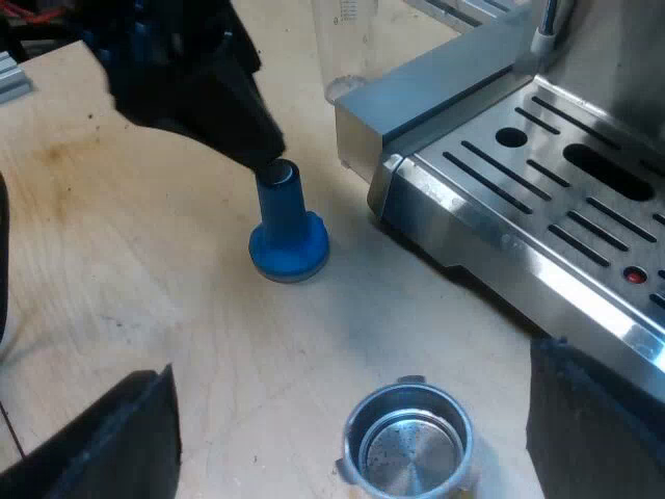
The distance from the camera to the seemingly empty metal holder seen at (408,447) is 11.9 inches.
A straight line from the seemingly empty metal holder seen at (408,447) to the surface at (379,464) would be 0.6 inches long.
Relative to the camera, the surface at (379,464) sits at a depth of 11.7 inches.
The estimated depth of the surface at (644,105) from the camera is 14.7 inches.
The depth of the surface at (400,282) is 15.4 inches.
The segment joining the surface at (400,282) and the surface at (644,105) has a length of 6.9 inches.
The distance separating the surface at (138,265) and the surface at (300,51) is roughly 10.3 inches.
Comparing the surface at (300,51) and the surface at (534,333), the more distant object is the surface at (300,51).
